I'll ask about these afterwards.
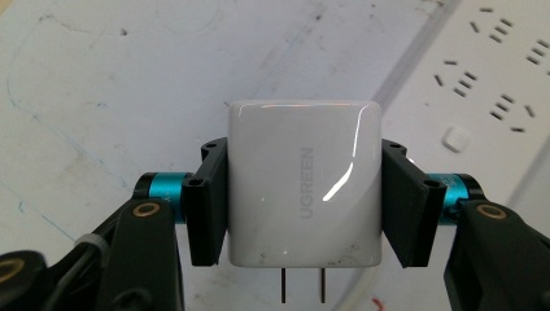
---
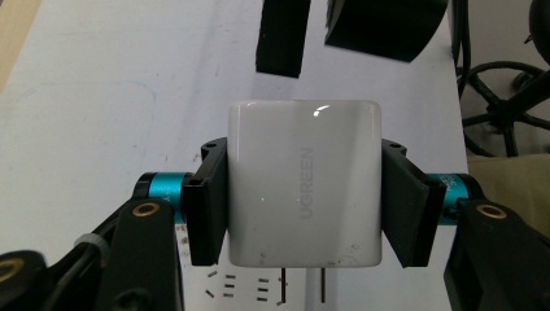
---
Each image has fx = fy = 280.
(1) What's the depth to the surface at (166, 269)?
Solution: 5.2 cm
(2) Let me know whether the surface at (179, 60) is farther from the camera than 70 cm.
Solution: no
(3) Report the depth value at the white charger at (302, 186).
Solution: 8.8 cm
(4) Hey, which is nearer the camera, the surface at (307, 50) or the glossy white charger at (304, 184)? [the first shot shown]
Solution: the glossy white charger at (304, 184)
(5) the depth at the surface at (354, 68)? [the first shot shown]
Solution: 20.4 cm
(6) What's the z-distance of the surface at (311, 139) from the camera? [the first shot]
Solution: 9.2 cm
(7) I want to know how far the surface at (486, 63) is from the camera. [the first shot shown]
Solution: 17.1 cm
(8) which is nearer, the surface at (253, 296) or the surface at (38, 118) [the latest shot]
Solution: the surface at (253, 296)
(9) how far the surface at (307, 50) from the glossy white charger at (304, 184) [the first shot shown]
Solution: 14.6 cm
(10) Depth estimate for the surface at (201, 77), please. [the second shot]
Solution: 30.2 cm
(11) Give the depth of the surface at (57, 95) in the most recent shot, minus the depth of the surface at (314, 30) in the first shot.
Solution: 11.2 cm
